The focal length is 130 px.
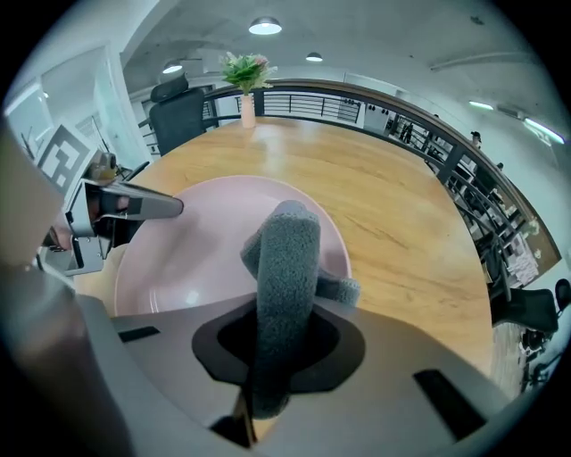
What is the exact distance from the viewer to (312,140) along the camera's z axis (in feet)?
1.29

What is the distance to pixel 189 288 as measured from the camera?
0.12 metres

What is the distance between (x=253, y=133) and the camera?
0.43 m

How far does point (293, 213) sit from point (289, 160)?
263 millimetres

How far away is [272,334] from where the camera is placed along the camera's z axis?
0.07 m

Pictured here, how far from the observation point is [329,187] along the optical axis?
234 millimetres

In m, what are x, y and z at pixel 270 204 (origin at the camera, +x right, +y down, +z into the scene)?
(-0.020, -0.028, 0.176)

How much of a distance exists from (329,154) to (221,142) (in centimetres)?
34.8

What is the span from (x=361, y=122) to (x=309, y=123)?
199.27 inches

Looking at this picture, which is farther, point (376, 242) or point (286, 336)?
point (376, 242)

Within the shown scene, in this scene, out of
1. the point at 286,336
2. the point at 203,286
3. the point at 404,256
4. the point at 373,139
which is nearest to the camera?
the point at 286,336

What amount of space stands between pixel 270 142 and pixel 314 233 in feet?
1.29

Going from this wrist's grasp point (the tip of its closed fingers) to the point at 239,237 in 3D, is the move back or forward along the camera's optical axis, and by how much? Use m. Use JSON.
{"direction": "forward", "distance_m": 0.053}

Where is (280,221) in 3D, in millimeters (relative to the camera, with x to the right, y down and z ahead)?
(-3, -2, 73)

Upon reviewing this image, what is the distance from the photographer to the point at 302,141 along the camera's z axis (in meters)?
0.38

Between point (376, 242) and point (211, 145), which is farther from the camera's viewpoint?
point (211, 145)

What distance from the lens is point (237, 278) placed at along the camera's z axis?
13.1cm

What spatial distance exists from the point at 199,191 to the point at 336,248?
19.8 cm

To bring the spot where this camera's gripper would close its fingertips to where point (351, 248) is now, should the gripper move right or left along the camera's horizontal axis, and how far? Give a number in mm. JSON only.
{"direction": "right", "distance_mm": 90}

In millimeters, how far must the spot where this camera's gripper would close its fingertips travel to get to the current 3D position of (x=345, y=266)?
72

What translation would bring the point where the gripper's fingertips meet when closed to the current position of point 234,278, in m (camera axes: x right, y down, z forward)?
(-0.048, 0.002, 0.025)

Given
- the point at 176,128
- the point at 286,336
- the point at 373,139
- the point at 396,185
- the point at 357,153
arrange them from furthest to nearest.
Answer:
the point at 176,128, the point at 373,139, the point at 357,153, the point at 396,185, the point at 286,336

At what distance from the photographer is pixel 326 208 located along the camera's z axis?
201 millimetres

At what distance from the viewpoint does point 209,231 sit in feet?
0.54

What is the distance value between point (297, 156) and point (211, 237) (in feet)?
0.88

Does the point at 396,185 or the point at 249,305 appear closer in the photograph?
the point at 249,305

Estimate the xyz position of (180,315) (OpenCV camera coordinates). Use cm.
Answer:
(-5.5, 4.7, 5.1)
